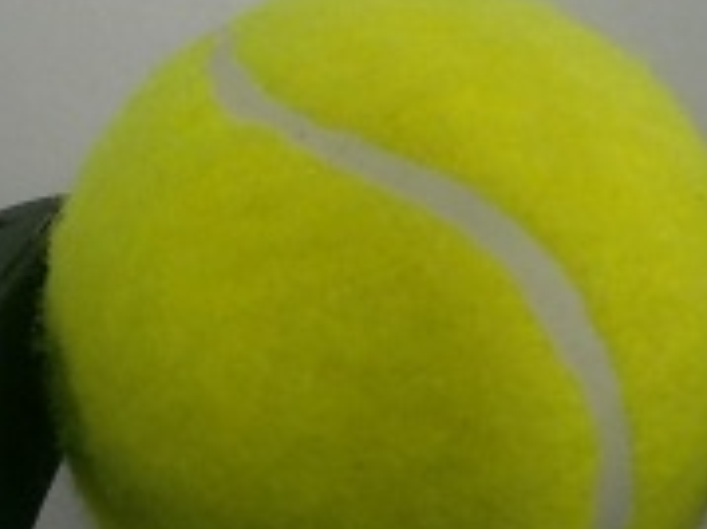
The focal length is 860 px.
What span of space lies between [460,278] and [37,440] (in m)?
0.05

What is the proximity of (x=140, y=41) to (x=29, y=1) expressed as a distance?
1.9cm

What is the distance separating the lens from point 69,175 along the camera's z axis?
125 millimetres

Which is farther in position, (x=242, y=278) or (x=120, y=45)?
(x=120, y=45)

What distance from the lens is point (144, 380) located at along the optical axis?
0.231 ft

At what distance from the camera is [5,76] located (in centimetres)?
12.8

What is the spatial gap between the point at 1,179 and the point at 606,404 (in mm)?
95

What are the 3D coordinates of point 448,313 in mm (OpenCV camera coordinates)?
(7, 4, 66)

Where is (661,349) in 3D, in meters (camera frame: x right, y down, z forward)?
(0.025, 0.007, 0.070)

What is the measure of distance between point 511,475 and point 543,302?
0.045ft

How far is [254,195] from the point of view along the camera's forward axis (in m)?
0.07

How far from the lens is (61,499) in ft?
0.39

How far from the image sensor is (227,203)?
2.74 inches

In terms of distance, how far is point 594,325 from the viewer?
68 millimetres

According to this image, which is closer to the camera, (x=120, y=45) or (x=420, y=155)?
(x=420, y=155)

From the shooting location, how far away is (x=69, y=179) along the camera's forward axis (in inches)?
4.93

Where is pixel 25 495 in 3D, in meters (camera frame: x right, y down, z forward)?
(-0.032, 0.023, 0.082)

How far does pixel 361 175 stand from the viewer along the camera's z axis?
0.222 feet

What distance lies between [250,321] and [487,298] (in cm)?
1.8

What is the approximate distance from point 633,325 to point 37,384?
5.7cm
